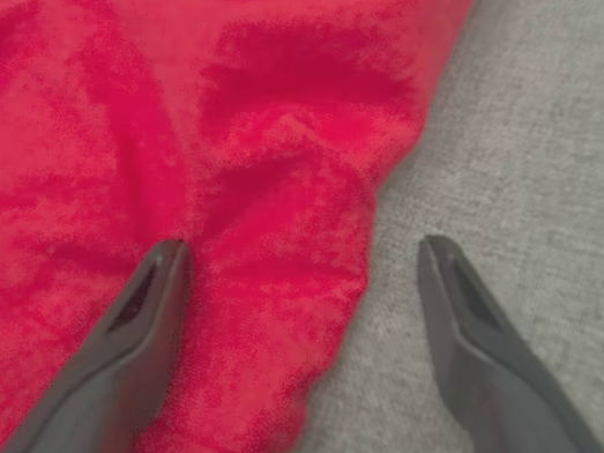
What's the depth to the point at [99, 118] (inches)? 4.4 in
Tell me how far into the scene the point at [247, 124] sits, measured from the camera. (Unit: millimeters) 105 mm
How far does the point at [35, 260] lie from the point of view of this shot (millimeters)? 106 mm
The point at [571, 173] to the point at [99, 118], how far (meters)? 0.086 m
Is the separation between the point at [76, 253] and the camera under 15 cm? Yes
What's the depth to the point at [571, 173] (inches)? 3.7 in
